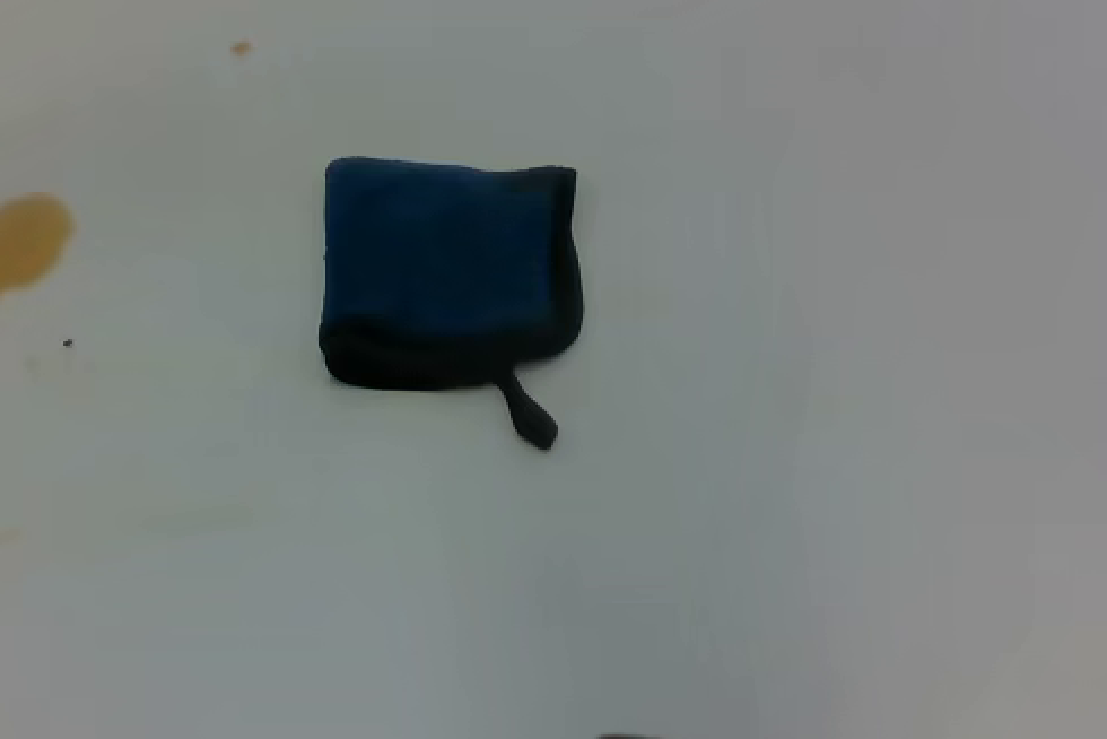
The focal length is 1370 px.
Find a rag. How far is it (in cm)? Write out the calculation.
Pixel: (446, 270)
Endpoints: (323, 296), (581, 310)
Size in the image = √((581 − 323)² + (310 − 296)²) = 258 px
Actual size ≈ 10.9 cm
Distance from the camera = focal length × actual size ÷ size in the image = 1370 × 10.9 ÷ 258 = 57.9 cm
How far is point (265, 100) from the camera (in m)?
0.669
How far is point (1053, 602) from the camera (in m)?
0.509
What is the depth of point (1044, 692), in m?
0.491
